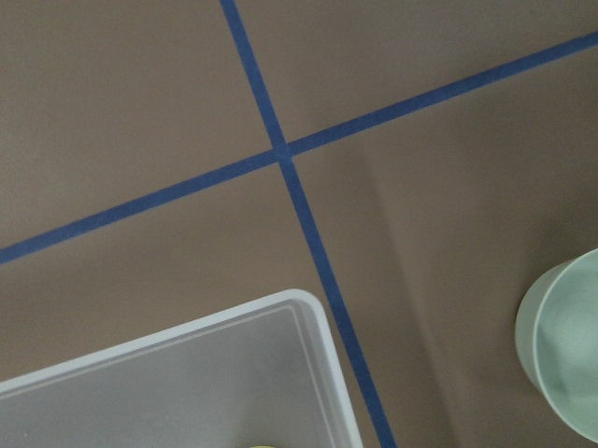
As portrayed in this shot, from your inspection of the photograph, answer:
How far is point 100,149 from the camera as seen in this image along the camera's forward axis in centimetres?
30.3

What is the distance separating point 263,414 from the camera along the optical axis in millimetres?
290

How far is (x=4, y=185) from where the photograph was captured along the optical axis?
11.83 inches

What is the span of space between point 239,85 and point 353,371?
214 millimetres

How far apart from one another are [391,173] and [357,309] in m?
0.098

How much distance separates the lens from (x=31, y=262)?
29.7cm

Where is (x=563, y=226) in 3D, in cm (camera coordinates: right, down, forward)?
(18.5, 0.0, 30.4)

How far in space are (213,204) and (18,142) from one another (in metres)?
0.144

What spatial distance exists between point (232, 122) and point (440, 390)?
233mm

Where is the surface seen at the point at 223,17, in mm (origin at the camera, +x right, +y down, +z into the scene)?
(-54, -150, 311)

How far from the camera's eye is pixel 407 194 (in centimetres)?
30.4

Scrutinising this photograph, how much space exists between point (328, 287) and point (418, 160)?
109 millimetres

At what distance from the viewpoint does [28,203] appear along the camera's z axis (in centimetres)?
30.0

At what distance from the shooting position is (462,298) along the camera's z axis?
299 mm

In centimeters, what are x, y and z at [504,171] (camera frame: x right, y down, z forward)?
(14.4, -3.9, 30.6)

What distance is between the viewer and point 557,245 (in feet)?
0.995

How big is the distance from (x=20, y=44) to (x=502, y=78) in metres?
0.345

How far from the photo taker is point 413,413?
292mm
